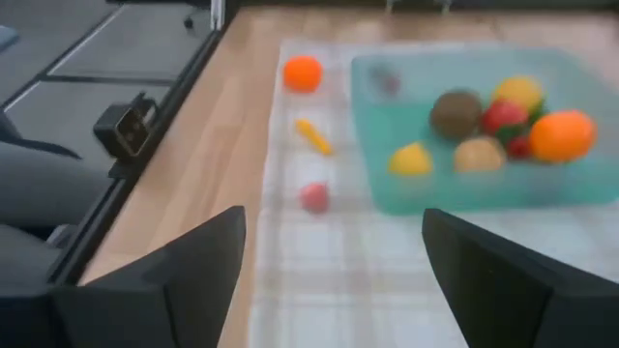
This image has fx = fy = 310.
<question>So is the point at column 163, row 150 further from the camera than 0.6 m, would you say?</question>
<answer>no</answer>
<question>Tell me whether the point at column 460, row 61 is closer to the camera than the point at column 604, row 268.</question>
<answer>no</answer>
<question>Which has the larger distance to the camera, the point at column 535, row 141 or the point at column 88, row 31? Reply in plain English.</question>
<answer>Of the point at column 535, row 141 and the point at column 88, row 31, the one farther from the camera is the point at column 88, row 31.</answer>
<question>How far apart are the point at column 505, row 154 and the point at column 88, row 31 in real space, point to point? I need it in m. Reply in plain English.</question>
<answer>Taking depth into account, the point at column 505, row 154 and the point at column 88, row 31 are 3.139 m apart.</answer>
